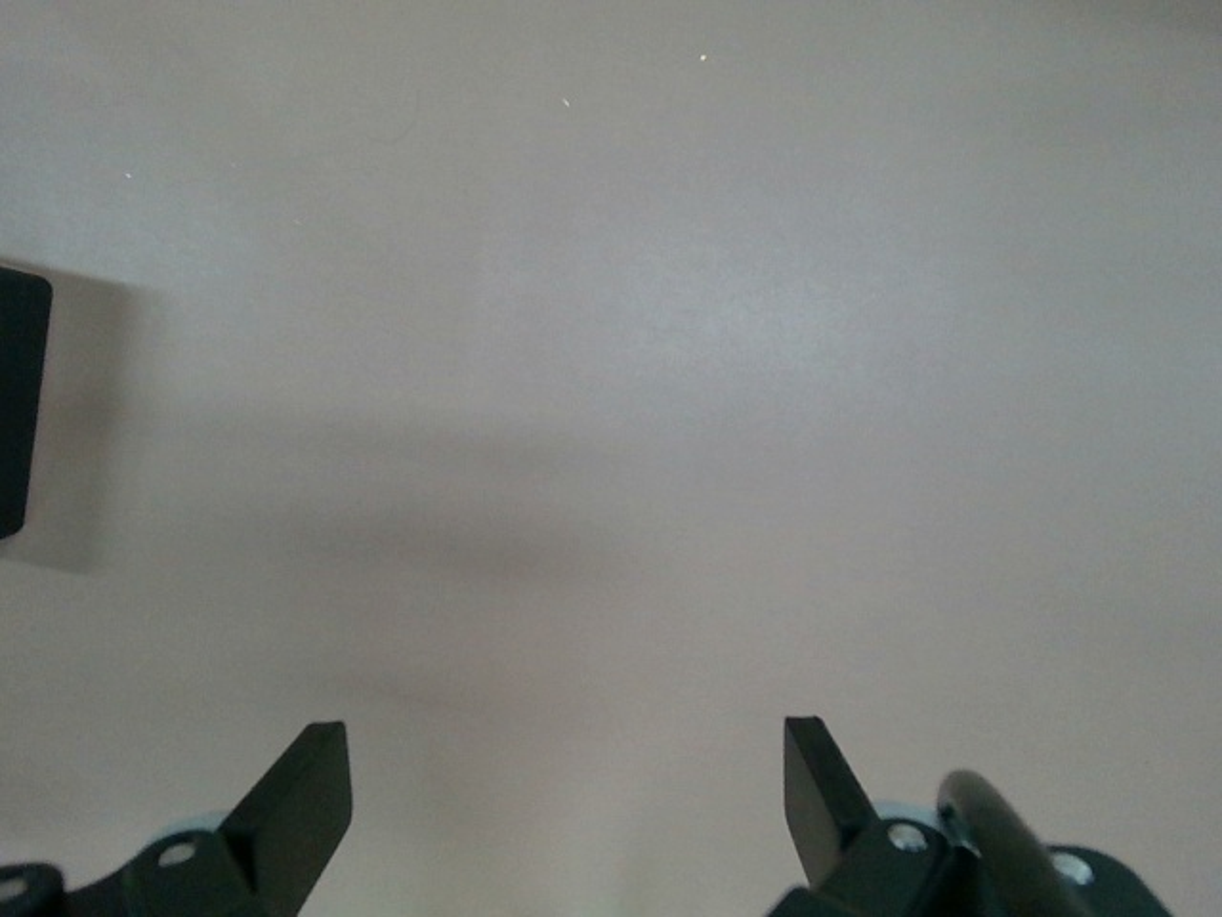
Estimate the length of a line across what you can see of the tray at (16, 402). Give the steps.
Real size ≈ 21.2 cm
Edge pixels: (26, 272), (26, 516)
Size in pixels = 516 − 272 = 244 px
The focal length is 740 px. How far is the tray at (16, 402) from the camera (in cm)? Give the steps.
Depth = focal length × real size ÷ size in pixels = 740 × 21.2 ÷ 244 = 64.3 cm
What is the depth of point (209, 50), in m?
0.594
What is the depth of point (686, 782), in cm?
67.2
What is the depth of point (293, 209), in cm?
61.0
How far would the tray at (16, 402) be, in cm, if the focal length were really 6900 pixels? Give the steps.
Depth = focal length × real size ÷ size in pixels = 6900 × 21.2 ÷ 244 = 599.5 cm
